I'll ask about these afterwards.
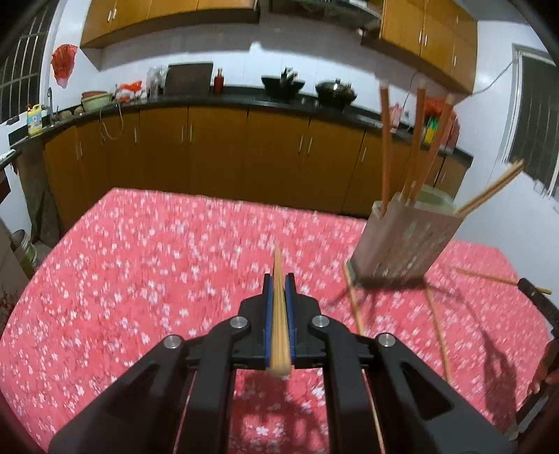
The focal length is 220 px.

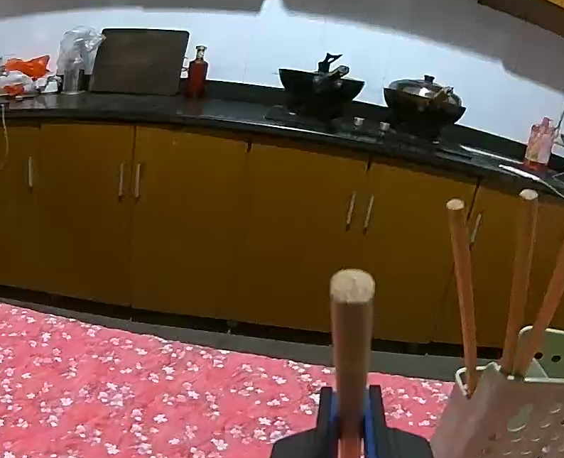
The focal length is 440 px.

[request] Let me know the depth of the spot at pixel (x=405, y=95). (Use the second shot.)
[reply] 1.51 m.
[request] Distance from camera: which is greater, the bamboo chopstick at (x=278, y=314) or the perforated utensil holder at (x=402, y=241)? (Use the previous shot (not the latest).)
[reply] The perforated utensil holder.
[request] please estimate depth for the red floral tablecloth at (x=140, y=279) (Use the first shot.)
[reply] 0.23 m.
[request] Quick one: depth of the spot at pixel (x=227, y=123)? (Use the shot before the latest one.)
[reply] 1.18 m.
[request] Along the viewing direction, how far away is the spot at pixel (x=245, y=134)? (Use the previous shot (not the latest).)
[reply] 1.23 m.
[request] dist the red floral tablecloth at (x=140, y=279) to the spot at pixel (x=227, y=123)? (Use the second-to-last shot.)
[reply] 1.19 m.
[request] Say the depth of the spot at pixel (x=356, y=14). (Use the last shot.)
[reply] 1.73 m.
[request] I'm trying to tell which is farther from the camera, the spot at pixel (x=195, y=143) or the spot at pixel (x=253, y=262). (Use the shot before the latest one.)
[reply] The spot at pixel (x=195, y=143).
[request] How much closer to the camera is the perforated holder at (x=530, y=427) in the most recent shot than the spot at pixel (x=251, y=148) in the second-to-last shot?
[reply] 1.05 m.
